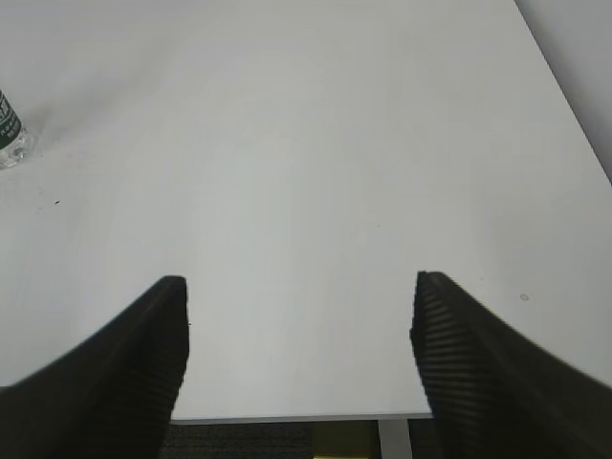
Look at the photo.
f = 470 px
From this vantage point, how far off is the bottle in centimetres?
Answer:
~42.2 centimeters.
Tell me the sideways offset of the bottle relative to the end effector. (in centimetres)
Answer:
Left: 25.1 centimeters.
